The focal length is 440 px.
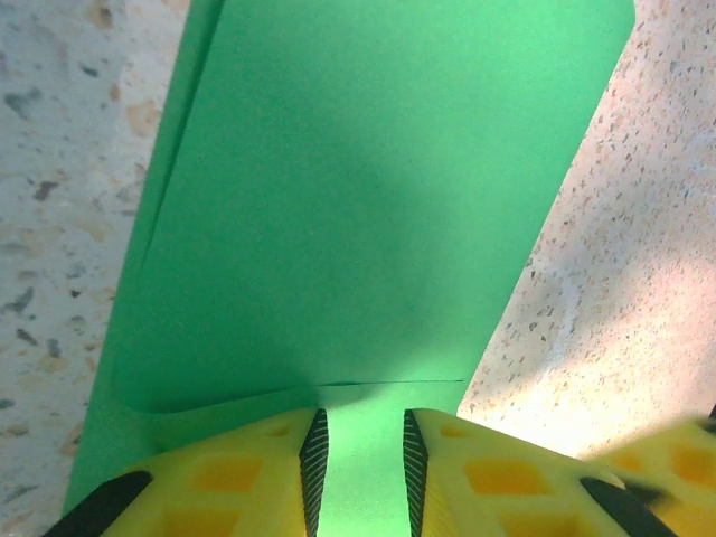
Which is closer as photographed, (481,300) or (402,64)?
(402,64)

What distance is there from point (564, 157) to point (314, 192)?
79 mm

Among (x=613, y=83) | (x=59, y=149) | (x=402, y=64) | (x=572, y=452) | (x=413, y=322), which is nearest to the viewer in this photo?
(x=59, y=149)

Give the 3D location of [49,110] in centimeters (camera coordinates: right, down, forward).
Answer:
(-3.5, -1.8, 4.9)

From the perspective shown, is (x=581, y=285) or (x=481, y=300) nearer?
(x=481, y=300)

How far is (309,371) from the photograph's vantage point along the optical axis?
86mm

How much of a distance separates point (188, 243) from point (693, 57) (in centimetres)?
17.4

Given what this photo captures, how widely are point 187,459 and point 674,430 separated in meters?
0.12

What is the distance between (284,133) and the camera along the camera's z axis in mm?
66

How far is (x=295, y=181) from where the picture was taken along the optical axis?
7.0cm

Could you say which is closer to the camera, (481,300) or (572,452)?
(481,300)

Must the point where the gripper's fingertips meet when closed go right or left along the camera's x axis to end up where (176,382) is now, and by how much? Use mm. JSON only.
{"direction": "left", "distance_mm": 30}

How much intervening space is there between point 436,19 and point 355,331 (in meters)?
0.06

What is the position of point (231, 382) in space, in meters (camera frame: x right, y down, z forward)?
(-0.022, 0.020, 0.076)

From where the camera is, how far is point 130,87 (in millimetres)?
53

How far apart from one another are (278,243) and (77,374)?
1.34 inches

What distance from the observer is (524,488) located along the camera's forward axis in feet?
0.20

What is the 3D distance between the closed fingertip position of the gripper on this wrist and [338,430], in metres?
0.008

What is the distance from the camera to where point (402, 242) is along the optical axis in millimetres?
89

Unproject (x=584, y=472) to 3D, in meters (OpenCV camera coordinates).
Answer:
(0.033, 0.030, 0.063)

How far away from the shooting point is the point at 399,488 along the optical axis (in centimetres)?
12.2

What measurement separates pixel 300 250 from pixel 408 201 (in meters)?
0.03

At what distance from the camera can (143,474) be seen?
6.3 cm

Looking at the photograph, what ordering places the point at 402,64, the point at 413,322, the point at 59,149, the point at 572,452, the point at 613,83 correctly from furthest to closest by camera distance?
the point at 572,452 > the point at 613,83 > the point at 413,322 > the point at 402,64 > the point at 59,149

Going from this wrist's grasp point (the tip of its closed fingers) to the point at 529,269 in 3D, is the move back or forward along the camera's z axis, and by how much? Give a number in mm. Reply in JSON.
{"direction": "forward", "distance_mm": 33}

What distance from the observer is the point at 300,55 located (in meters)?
0.06

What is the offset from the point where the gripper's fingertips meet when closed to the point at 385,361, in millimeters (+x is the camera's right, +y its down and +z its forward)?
(5, -13, 6)
